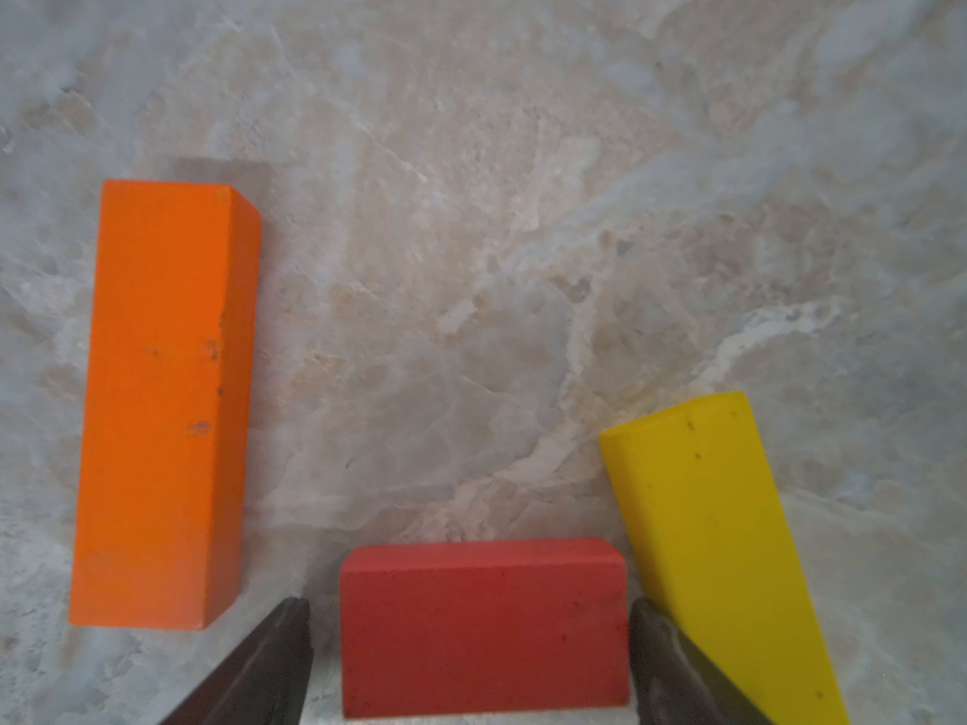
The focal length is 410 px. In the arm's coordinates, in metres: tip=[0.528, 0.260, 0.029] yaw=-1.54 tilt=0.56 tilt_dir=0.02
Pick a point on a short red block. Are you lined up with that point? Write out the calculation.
Short red block: at (485, 627)
Going straight down, the gripper lands at: (465, 617)
Error right in the image ~ 0.004 m
Error up in the image ~ 0.001 m
Image right, in the arm's axes = (cos(yaw), sin(yaw)) = (cos(-1.54), sin(-1.54)) = (0.031, -1.000)
Image up, in the arm's axes = (-sin(yaw), cos(yaw)) = (1.000, 0.031)
Move = error right * image right + error up * image up = 0.004 * (0.031, -1.000) + 0.001 * (1.000, 0.031) = (0.001, -0.004) m
Goal = tip + move = (0.528, 0.260) + (0.001, -0.004) = (0.529, 0.256) m
Distance to move = sqrt(0.001**2 + (-0.004)**2) = 0.004 m
Lined up (within 0.02 m)? 0.004 < 0.02, so yes
